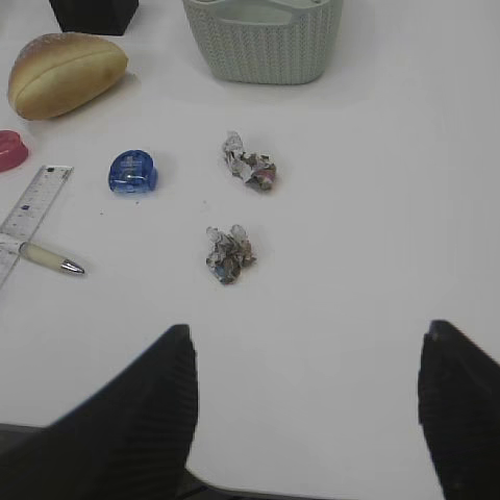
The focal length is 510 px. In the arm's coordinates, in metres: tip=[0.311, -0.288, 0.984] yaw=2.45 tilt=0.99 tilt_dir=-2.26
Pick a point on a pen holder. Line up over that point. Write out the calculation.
Pen holder: at (277, 42)
Spot straight below the gripper: (298, 471)
Offset right in the image ≈ -0.018 m
Offset up in the image ≈ 0.363 m
Image right, in the arm's axes = (cos(yaw), sin(yaw)) = (cos(2.45), sin(2.45)) = (-0.770, 0.638)
Image up, in the arm's axes = (-sin(yaw), cos(yaw)) = (-0.638, -0.770)
Move = offset right × image right + offset up × image up = -0.018 × (-0.770, 0.638) + 0.363 × (-0.638, -0.770) = (-0.218, -0.291) m
New position = tip + move = (0.311, -0.288) + (-0.218, -0.291) = (0.093, -0.579) m
Length of the move = √((-0.218)² + (-0.291)²) = 0.364 m
Lined up already (within 0.02 m)? 0.364 ≥ 0.02, so no
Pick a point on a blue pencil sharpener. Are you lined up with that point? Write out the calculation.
Blue pencil sharpener: at (133, 174)
Spot straight below the gripper: (298, 471)
Offset right in the image ≈ -0.138 m
Offset up in the image ≈ 0.232 m
Image right, in the arm's axes = (cos(yaw), sin(yaw)) = (cos(2.45), sin(2.45)) = (-0.770, 0.638)
Image up, in the arm's axes = (-sin(yaw), cos(yaw)) = (-0.638, -0.770)
Move = offset right × image right + offset up × image up = -0.138 × (-0.770, 0.638) + 0.232 × (-0.638, -0.770) = (-0.042, -0.267) m
New position = tip + move = (0.311, -0.288) + (-0.042, -0.267) = (0.269, -0.555) m
Length of the move = √((-0.042)² + (-0.267)²) = 0.270 m
Lined up (within 0.02 m)? 0.270 ≥ 0.02, so no
